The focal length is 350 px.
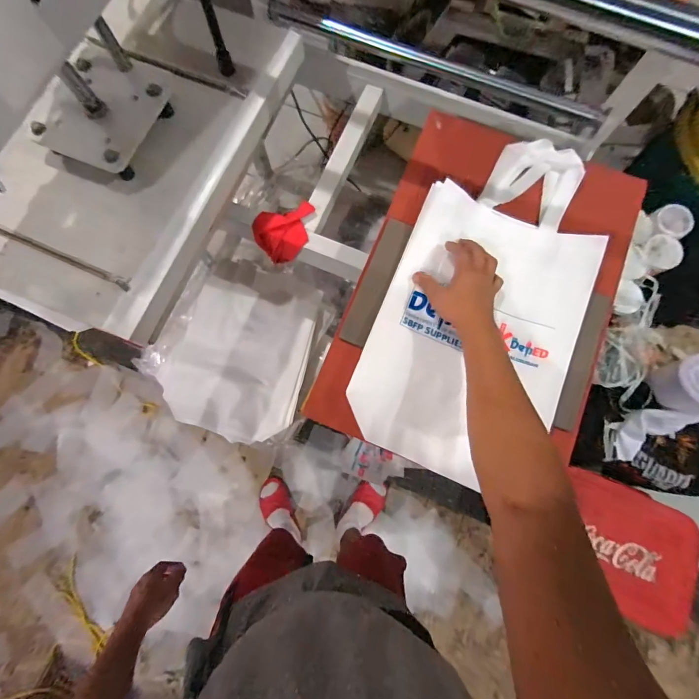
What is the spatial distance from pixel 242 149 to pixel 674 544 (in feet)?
4.73

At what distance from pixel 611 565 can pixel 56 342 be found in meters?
2.13

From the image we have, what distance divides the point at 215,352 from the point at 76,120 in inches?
19.42

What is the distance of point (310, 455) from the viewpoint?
4.634ft

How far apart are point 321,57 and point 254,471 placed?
1.52 m

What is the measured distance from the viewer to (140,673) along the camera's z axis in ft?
4.17

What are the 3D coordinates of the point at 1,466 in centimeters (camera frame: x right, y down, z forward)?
(-135.7, 45.6, 134.6)

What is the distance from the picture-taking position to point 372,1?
3.960ft

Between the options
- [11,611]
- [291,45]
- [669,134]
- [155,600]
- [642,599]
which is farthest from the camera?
[11,611]

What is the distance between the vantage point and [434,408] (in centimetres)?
53.5

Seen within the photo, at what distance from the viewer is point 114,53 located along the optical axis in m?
0.54

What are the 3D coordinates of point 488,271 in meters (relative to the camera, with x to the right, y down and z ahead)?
(0.211, -0.119, 0.526)

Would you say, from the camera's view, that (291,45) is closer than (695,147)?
Yes

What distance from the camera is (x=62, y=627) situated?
130.1cm

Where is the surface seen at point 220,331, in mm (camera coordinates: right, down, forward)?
(-321, -46, 860)

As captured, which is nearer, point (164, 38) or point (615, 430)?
point (164, 38)

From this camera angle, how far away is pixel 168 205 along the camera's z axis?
21.24 inches

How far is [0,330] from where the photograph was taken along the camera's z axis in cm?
162.2

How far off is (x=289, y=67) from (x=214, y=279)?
0.46 metres

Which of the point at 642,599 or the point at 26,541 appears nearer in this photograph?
the point at 642,599

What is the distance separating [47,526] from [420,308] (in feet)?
5.67

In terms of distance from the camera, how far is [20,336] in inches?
56.20

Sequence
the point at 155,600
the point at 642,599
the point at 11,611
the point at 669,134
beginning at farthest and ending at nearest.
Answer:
the point at 11,611 > the point at 669,134 > the point at 642,599 > the point at 155,600
